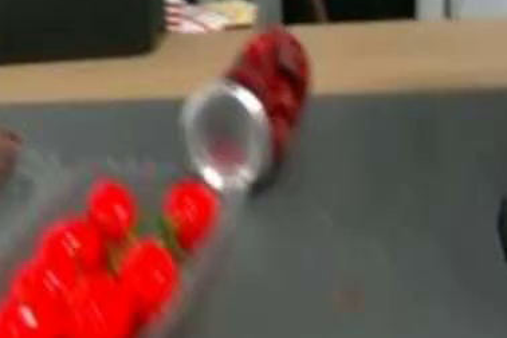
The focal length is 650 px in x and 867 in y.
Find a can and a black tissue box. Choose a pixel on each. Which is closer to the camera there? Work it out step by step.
Can: at (240, 121), depth ≈ 39.3 cm
Black tissue box: at (75, 14), depth ≈ 74.2 cm
Comparison: 39.3 < 74.2
Answer: can
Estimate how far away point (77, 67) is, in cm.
72.8
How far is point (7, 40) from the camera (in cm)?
76.8
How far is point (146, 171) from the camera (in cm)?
37.6
